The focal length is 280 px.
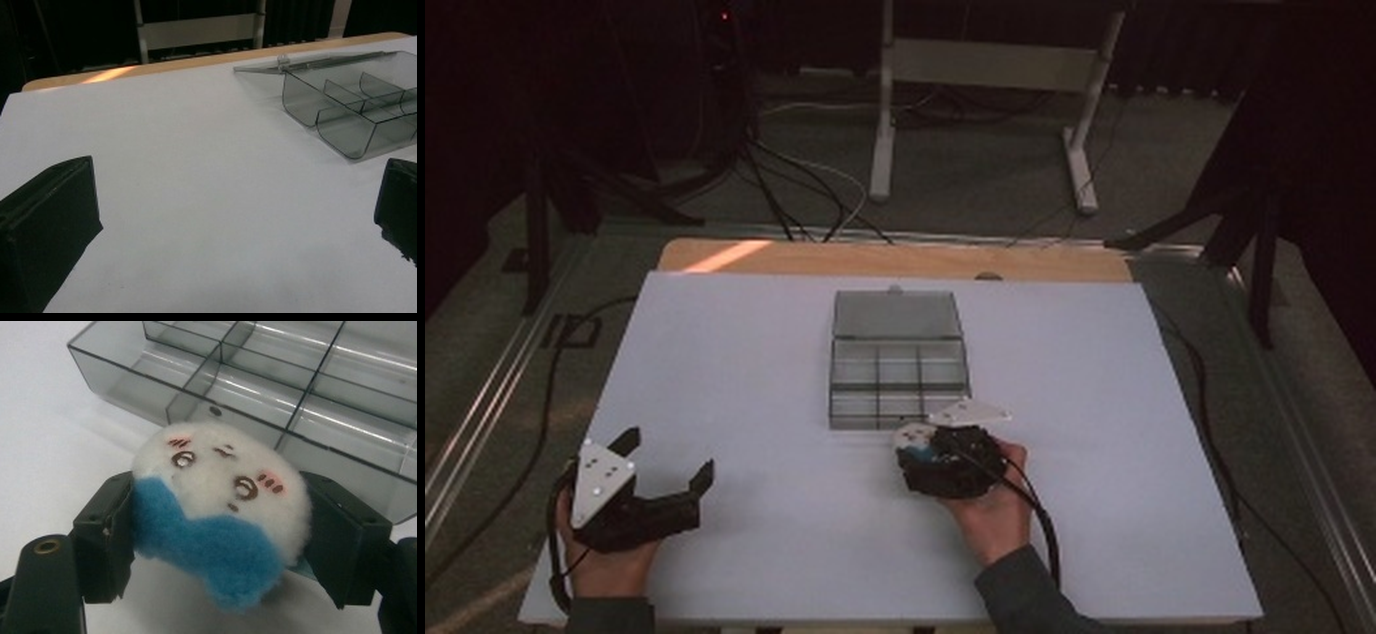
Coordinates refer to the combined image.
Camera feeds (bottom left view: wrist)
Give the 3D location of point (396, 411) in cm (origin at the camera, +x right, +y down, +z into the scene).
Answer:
(9.9, -3.5, 15.6)

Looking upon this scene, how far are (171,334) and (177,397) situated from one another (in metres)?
0.082

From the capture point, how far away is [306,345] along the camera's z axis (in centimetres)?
20.4

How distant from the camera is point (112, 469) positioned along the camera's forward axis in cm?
16.1

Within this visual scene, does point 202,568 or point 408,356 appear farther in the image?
point 408,356

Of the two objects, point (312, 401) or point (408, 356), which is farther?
point (408, 356)

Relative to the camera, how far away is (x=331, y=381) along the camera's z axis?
159 millimetres

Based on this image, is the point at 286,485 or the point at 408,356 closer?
the point at 286,485

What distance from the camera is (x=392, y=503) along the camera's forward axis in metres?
0.119

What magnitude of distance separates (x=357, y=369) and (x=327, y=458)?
0.113 m

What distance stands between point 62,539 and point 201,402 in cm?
8.5

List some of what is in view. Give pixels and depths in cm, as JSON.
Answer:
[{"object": "box", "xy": [305, 393], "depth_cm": 16.4}, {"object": "small white plush toy", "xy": [219, 492], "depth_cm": 6.9}]

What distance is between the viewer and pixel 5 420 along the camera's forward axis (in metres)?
0.181

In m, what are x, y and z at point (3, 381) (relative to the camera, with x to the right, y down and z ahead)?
(-0.153, -0.072, 0.199)

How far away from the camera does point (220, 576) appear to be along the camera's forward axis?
0.069 m

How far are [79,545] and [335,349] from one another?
209 millimetres

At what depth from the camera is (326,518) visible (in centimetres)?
7.9

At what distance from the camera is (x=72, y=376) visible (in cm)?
20.0
